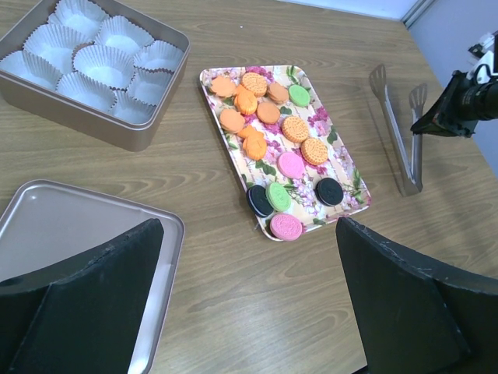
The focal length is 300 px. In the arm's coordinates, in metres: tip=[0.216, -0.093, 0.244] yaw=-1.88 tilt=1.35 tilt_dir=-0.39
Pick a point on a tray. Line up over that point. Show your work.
Tray: pixel (261, 171)
Spot straight below the gripper: (178, 290)
Gap right in the image ≈ 0.107 m
Gap up in the image ≈ 0.177 m
Image right, in the arm's axes = (cos(yaw), sin(yaw)) = (cos(-1.88), sin(-1.88)) = (-0.304, -0.953)
Image up, in the arm's axes = (-sin(yaw), cos(yaw)) = (0.953, -0.304)
Move = gap right × image right + gap up × image up = 0.107 × (-0.304, -0.953) + 0.177 × (0.953, -0.304) = (0.136, -0.156) m
New position = tip + move = (0.216, -0.093) + (0.136, -0.156) = (0.352, -0.249) m
Length of the move = √(0.136² + (-0.156)²) = 0.207 m
Lined up before moving (within 0.02 m)? 0.207 ≥ 0.02, so no
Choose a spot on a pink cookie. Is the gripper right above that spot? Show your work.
Pink cookie: pixel (285, 226)
Spot straight below the gripper: (178, 290)
Gap right in the image ≈ 0.136 m
Gap up in the image ≈ 0.090 m
Image right, in the arm's axes = (cos(yaw), sin(yaw)) = (cos(-1.88), sin(-1.88)) = (-0.304, -0.953)
Image up, in the arm's axes = (-sin(yaw), cos(yaw)) = (0.953, -0.304)
Move = gap right × image right + gap up × image up = 0.136 × (-0.304, -0.953) + 0.090 × (0.953, -0.304) = (0.044, -0.157) m
New position = tip + move = (0.216, -0.093) + (0.044, -0.157) = (0.260, -0.250) m
Length of the move = √(0.044² + (-0.157)²) = 0.163 m
Lined up (within 0.02 m)? 0.163 ≥ 0.02, so no
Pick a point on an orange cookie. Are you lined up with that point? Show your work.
Orange cookie: pixel (294, 128)
Spot straight below the gripper: (178, 290)
Gap right in the image ≈ 0.163 m
Gap up in the image ≈ 0.264 m
Image right, in the arm's axes = (cos(yaw), sin(yaw)) = (cos(-1.88), sin(-1.88)) = (-0.304, -0.953)
Image up, in the arm's axes = (-sin(yaw), cos(yaw)) = (0.953, -0.304)
Move = gap right × image right + gap up × image up = 0.163 × (-0.304, -0.953) + 0.264 × (0.953, -0.304) = (0.202, -0.236) m
New position = tip + move = (0.216, -0.093) + (0.202, -0.236) = (0.418, -0.329) m
Length of the move = √(0.202² + (-0.236)²) = 0.311 m
Lined up (within 0.02 m)? 0.311 ≥ 0.02, so no
